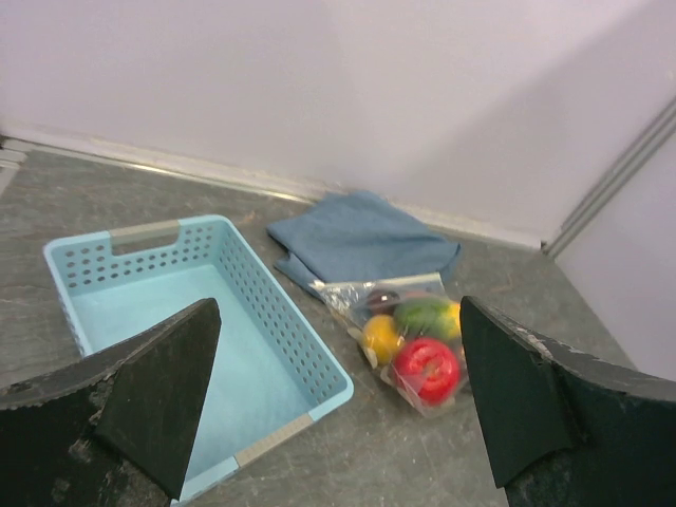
[INFO] the red fruit at pixel (427, 369) observed depth: 468 millimeters
[INFO] the point at (481, 379) distance from viewpoint: 125 millimeters
[INFO] closest to lens, the bag at pixel (407, 338) or the point at (296, 129): the bag at pixel (407, 338)
[INFO] depth order the point at (89, 408) vs the point at (233, 434) - farther: the point at (233, 434)
[INFO] direct distance the bag at pixel (407, 338)–the point at (233, 434): 228 millimeters
[INFO] line length the red fruit at pixel (427, 369) to the point at (89, 408): 433 millimeters
[INFO] the point at (190, 91) observed depth: 659 millimeters
